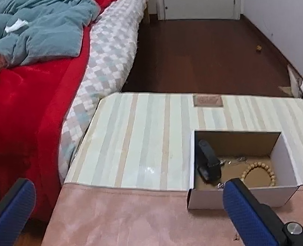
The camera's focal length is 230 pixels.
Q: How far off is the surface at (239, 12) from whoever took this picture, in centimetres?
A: About 224.5 cm from the camera.
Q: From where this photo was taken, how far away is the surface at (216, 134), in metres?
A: About 0.404 m from the camera.
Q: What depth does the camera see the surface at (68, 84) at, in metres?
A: 0.570 m, roughly.
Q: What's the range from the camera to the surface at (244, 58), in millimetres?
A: I'd estimate 1639 mm.
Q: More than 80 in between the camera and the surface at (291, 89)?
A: Nope
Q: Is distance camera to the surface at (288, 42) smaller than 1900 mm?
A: Yep
